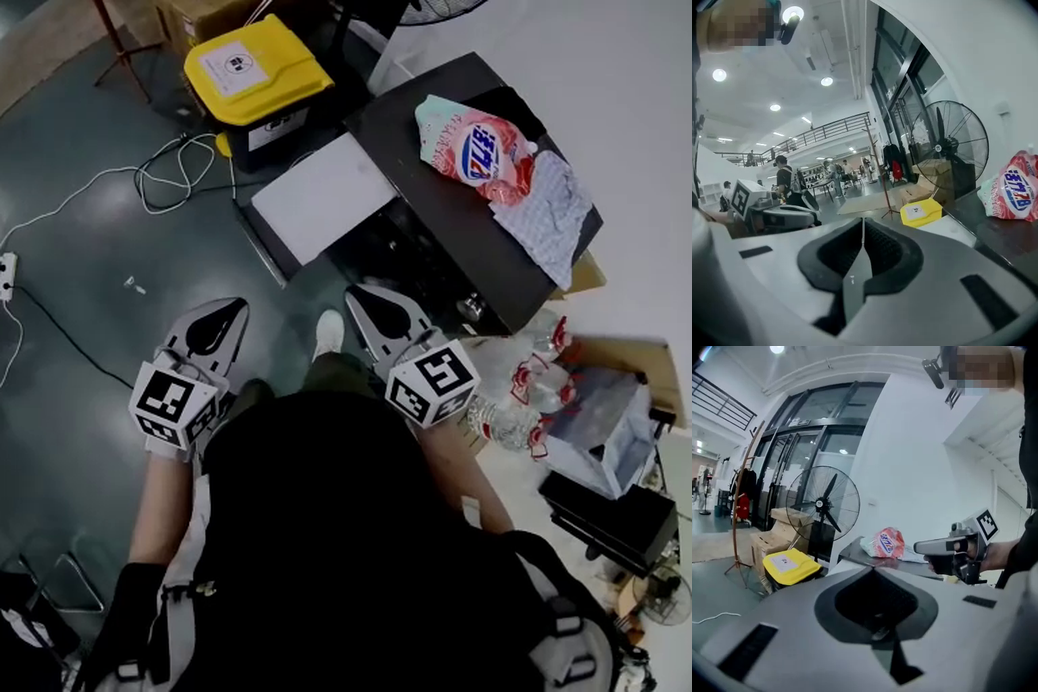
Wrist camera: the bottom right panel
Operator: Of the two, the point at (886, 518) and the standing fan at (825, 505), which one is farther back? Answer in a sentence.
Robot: The more distant is the point at (886, 518).
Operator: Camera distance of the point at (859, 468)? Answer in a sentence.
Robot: The camera is 1235 millimetres from the point at (859, 468).
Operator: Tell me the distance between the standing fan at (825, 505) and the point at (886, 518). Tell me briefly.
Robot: About 714 millimetres.
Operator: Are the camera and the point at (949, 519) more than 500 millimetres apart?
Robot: Yes
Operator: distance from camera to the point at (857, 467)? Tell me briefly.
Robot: Somewhere near 1238 millimetres.
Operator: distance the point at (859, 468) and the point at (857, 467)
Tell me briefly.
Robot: About 29 millimetres, straight-line.
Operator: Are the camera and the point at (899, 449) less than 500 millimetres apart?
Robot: No
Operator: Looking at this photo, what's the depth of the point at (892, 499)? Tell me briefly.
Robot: Somewhere near 1195 millimetres.
